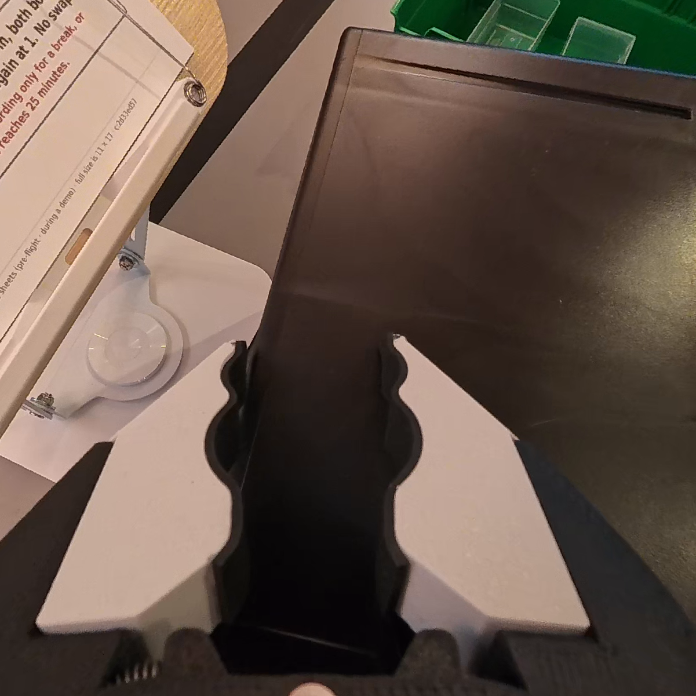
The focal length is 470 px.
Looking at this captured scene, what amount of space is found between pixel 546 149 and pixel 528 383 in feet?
0.31

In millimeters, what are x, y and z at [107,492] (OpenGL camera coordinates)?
(-42, -26, -76)

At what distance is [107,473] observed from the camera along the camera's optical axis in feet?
0.26

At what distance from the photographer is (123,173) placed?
227mm

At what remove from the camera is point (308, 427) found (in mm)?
143

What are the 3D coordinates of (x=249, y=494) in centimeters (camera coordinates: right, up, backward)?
(-3.0, -4.5, -13.4)

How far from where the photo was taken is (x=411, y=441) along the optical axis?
97 millimetres

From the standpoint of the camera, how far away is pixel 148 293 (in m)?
0.39

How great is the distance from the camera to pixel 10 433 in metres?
0.33

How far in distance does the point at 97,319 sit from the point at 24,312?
187 millimetres

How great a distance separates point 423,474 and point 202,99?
235 mm

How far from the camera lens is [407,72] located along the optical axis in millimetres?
203

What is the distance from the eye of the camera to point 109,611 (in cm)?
5.7

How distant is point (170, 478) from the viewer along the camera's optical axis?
80 mm

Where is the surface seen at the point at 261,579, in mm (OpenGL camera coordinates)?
(-25, -66, -125)

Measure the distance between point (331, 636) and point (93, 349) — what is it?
0.32m
